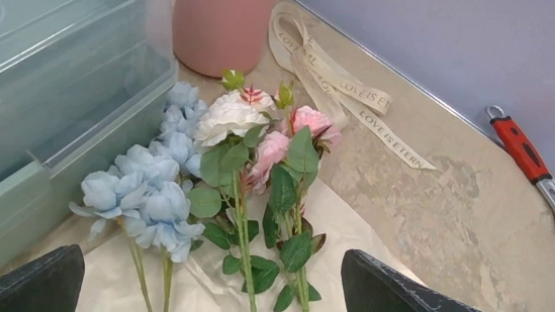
Query: Relative to the pink flower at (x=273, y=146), is the gripper positioned on the left or the right in this image?
Result: left
Query: After a forward step of 0.4 metres, would the gripper's fingertips sit beyond the pink flower? (yes/no)
Result: Yes.
